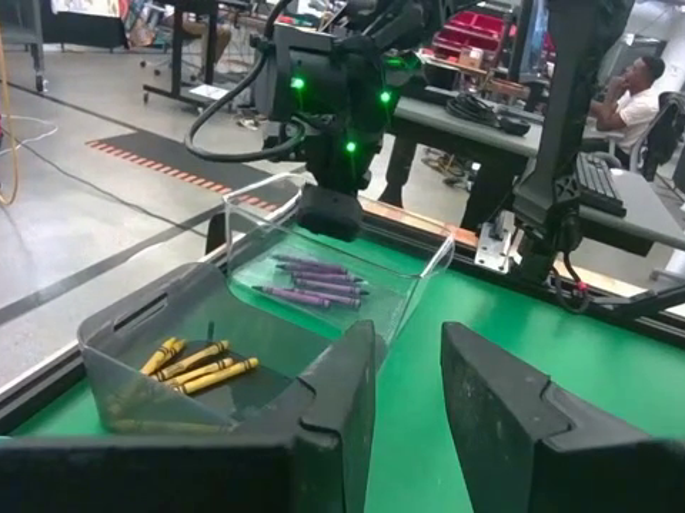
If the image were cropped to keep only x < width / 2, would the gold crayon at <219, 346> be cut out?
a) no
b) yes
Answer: a
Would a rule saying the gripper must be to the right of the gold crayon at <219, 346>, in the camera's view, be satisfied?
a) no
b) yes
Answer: b
